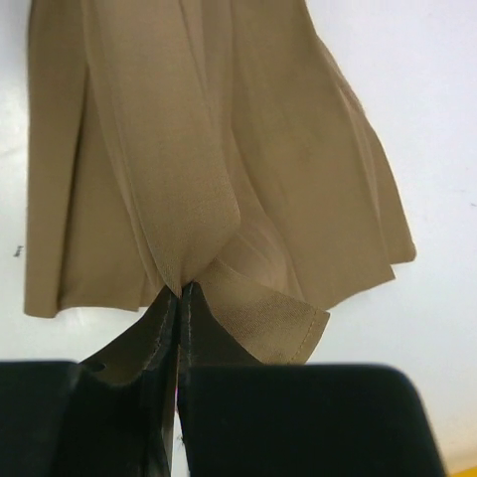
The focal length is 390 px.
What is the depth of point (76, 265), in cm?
35.7
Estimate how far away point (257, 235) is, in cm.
34.6
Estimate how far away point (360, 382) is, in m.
0.033
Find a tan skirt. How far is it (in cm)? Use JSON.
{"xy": [270, 143], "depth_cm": 34.3}
